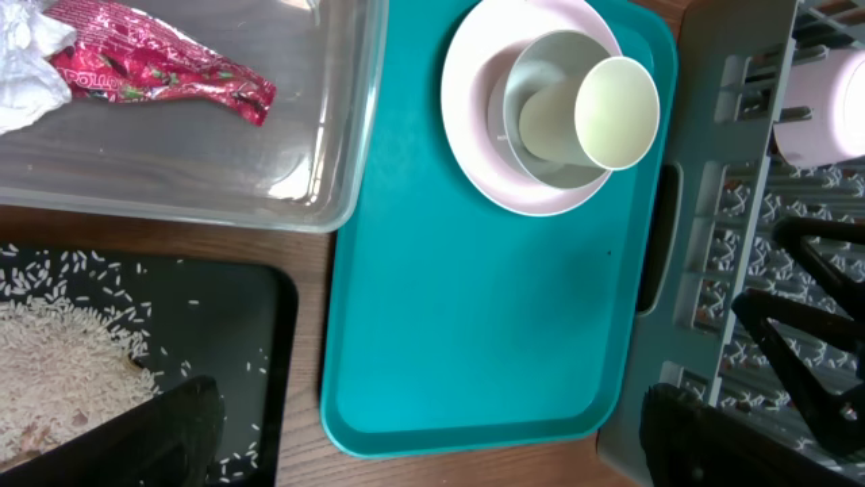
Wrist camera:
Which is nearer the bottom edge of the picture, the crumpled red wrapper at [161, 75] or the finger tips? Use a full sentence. The finger tips are closer to the bottom edge than the crumpled red wrapper at [161, 75].
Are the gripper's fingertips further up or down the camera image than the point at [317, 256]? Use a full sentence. The gripper's fingertips are further down in the camera image.
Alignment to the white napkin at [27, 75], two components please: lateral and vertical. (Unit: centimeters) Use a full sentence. For the TCP to aim directly at the white napkin at [27, 75], the required in-plane correction is 20.6 centimetres left and 5.2 centimetres up.
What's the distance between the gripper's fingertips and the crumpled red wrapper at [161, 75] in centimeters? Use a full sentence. Measured at the fingertips, my distance to the crumpled red wrapper at [161, 75] is 26.1 centimetres.
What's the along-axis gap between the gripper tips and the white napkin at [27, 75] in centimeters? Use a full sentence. Ignoring sideways offset, the white napkin at [27, 75] is ahead of the fingertips along the gripper's pointing direction by 16.6 centimetres.
